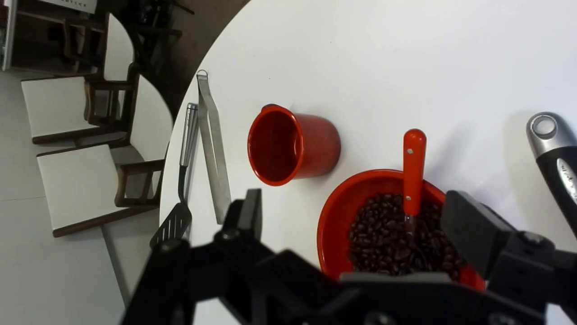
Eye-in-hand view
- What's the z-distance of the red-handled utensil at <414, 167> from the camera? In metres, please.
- About 0.291 m.
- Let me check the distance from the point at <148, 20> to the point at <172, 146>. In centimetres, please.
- About 195.4 cm.
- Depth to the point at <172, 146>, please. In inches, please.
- About 28.4 in.
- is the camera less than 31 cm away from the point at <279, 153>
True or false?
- False.
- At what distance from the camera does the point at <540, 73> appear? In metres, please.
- About 0.274 m.
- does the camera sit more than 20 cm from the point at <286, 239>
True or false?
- True.
